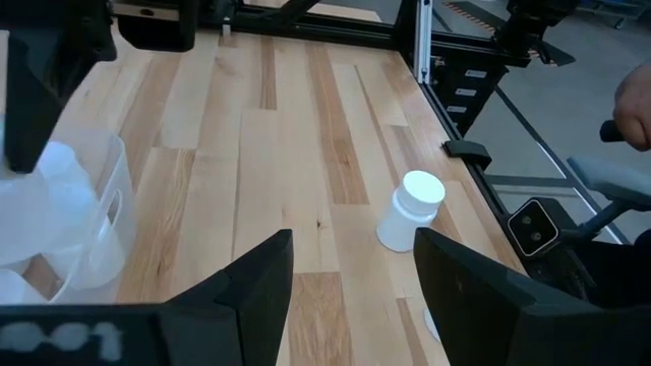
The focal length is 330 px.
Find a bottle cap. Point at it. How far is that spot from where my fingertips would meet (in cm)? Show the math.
Where the fingertips would meet: pixel (358, 243), depth: about 11.0 cm
Bottle cap: pixel (421, 189), depth: about 26.4 cm
Forward = object depth - fingertip depth = 26.4 - 11.0 = 15.4 cm
Right of the fingertips: about 6.5 cm
Down from the fingertips: about -1.6 cm
Total distance = sqrt(forward^2 + right^2 + down^2) = sqrt(15.4^2 + 6.5^2 + (-1.6)^2) = 16.8 cm
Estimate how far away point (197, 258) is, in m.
0.26
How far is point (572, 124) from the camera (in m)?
2.37
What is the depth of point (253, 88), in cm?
44.4
